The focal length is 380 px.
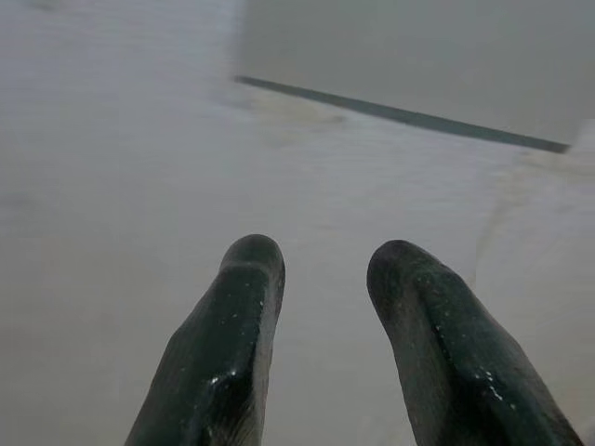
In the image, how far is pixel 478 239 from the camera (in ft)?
1.29

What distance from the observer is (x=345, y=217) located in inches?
14.79

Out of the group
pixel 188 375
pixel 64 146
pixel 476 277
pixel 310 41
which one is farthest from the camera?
pixel 476 277

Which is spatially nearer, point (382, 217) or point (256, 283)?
point (256, 283)

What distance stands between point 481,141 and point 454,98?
0.164 ft

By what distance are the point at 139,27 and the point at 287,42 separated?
0.11m

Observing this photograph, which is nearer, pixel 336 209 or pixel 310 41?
pixel 310 41

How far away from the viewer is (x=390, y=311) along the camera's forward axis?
0.09 meters

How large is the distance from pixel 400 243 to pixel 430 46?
25.8cm

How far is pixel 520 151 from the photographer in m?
0.34

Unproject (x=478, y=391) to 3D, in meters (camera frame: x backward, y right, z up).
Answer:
(-0.055, 0.026, -0.025)

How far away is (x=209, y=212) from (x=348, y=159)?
5.61 inches

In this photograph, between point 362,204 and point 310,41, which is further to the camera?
point 362,204

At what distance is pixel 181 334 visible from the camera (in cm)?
6.4

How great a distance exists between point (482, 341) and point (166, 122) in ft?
1.04

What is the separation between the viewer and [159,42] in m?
0.29

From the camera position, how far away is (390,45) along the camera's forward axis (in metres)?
0.29

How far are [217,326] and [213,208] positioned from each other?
0.32 m

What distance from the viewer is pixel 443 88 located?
1.024ft

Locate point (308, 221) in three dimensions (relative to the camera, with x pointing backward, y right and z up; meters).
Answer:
(-0.377, 0.008, 0.000)

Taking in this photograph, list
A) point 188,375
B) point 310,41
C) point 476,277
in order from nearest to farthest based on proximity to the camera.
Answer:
point 188,375 < point 310,41 < point 476,277

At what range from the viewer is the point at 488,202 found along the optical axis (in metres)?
0.37

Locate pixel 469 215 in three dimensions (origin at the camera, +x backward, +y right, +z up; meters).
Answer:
(-0.378, 0.170, 0.006)
